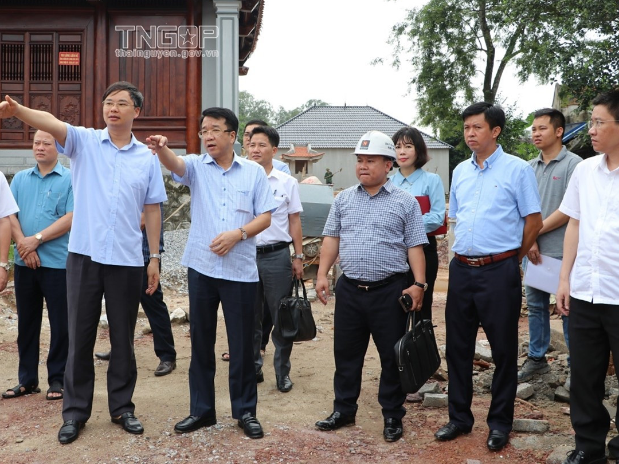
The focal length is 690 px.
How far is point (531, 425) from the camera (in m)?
4.434
